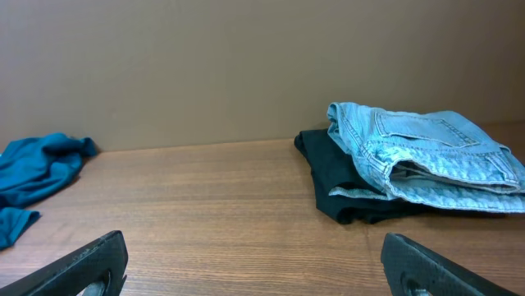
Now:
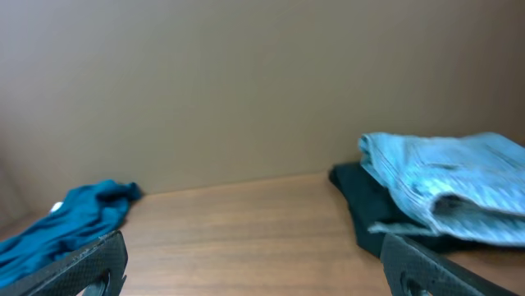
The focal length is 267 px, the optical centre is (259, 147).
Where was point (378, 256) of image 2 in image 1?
[335, 219]
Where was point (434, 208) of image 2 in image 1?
[392, 175]
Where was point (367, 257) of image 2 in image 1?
[325, 219]
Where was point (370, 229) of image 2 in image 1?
[330, 194]
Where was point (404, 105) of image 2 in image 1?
[375, 77]
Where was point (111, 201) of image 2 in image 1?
[62, 156]
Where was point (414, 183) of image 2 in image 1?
[377, 151]
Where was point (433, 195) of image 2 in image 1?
[394, 161]
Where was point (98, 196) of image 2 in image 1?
[45, 150]
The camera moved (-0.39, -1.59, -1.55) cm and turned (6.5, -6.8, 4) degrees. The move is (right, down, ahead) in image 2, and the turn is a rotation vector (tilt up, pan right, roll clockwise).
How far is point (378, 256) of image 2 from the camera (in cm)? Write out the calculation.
In image 1: (335, 219)
Lens distortion: small
With the camera's turn undone = (335, 219) rotated by (-6.5, 6.8, -4) degrees = (381, 250)
Shift in y = 250 - 256 = -6 px, too small to triangulate
Depth by eye ≈ 34.3 cm
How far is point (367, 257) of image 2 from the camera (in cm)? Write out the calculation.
In image 1: (325, 219)
Lens distortion: small
With the camera's turn undone = (325, 219) rotated by (-6.5, 6.8, -4) degrees = (370, 250)
Shift in y = 250 - 257 = -7 px, too small to triangulate
Depth by eye ≈ 36.1 cm
